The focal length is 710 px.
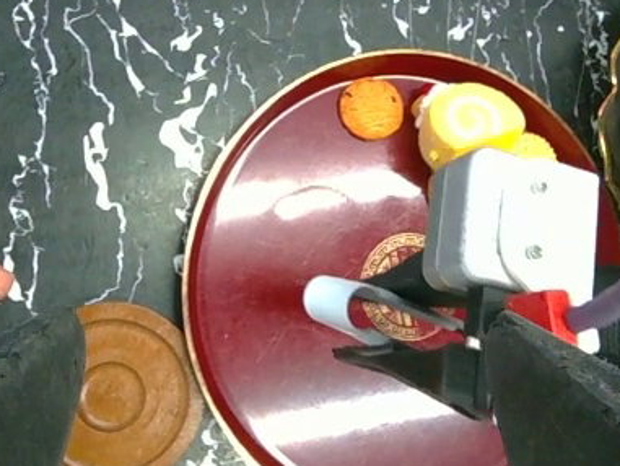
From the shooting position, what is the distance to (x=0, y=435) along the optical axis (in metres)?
0.106

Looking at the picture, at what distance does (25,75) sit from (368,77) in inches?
8.38

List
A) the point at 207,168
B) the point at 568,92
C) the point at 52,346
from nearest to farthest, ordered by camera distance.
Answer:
the point at 52,346, the point at 207,168, the point at 568,92

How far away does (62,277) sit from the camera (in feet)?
1.343

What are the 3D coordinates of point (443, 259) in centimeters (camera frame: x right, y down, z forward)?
(3.9, 0.8, 20.8)

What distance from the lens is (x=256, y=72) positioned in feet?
1.470

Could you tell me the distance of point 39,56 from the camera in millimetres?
412

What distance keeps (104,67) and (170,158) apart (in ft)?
0.220

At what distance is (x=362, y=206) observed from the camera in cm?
45.8

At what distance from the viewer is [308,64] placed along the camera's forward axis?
45.8cm

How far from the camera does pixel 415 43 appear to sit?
48.0 cm

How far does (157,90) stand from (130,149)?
1.57 inches

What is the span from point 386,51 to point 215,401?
237 mm

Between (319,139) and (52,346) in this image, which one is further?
(319,139)

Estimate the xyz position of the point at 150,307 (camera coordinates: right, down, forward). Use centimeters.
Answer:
(-9.6, 4.5, 42.2)

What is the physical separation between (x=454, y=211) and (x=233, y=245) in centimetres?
24.4

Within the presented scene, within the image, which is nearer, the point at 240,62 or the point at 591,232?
the point at 591,232

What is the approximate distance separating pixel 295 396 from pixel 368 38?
23.9 cm

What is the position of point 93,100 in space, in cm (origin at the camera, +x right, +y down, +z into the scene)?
(-13.0, -8.0, 41.9)

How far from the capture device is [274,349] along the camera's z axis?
438 mm

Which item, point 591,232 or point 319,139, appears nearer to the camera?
point 591,232

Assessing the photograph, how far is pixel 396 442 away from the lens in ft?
1.499

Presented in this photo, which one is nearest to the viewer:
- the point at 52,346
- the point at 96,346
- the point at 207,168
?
the point at 52,346
